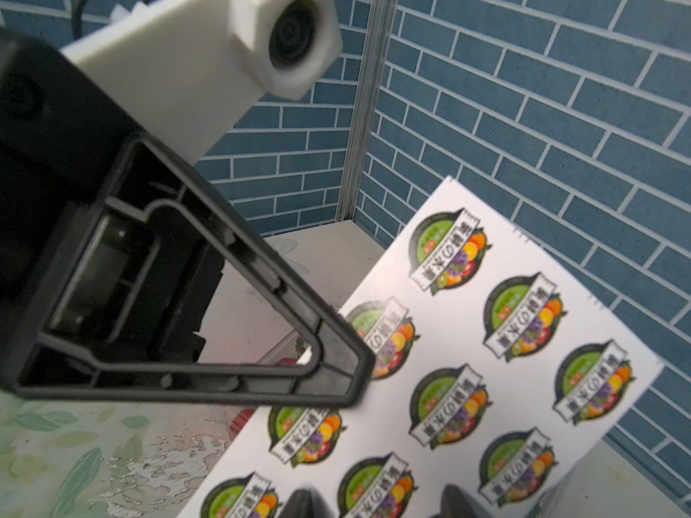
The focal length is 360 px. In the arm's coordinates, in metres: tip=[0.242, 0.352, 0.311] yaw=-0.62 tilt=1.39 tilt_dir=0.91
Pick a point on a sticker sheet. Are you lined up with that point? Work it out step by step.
Sticker sheet: pixel (511, 368)
Where the gripper would land if lowered vertically: (368, 500)
Error right in the picture ≈ 0.033 m
Error up in the picture ≈ 0.023 m
Picture right, in the arm's axes = (cos(yaw), sin(yaw)) = (cos(-0.62), sin(-0.62)) = (0.814, -0.581)
Picture up, in the arm's axes = (-sin(yaw), cos(yaw)) = (0.581, 0.814)
Move = error right · picture right + error up · picture up = 0.033 · (0.814, -0.581) + 0.023 · (0.581, 0.814) = (0.040, 0.000) m
Goal = tip + move = (0.242, 0.352) + (0.040, 0.000) = (0.282, 0.352) m
Length of the move = √(0.040² + 0.000²) = 0.040 m
Lined up (within 0.02 m)? 0.040 ≥ 0.02, so no
